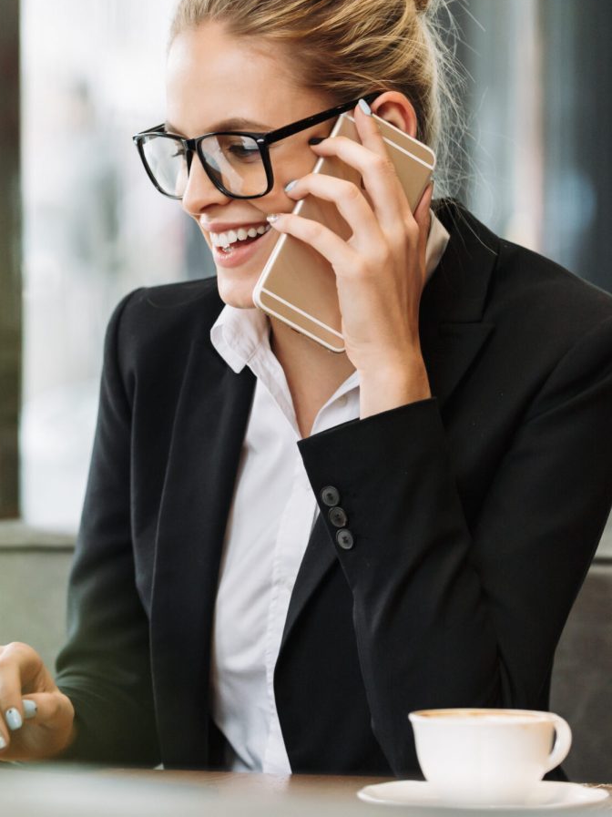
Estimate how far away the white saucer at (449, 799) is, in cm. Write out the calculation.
Edges: (357, 796), (611, 796)
True span ≈ 15.4 cm
Span in the image = 611 − 357 = 254 px
Focal length ≈ 3310 px
Depth = focal length × true span / span in the image = 3310 × 15.4 / 254 = 200.7 cm
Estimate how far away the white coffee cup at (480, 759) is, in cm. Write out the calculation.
Edges: (414, 745), (570, 748)
True span ≈ 9.4 cm
Span in the image = √((570 − 414)² + (748 − 745)²) = 156 px
Depth = focal length × true span / span in the image = 3310 × 9.4 / 156 = 199.4 cm
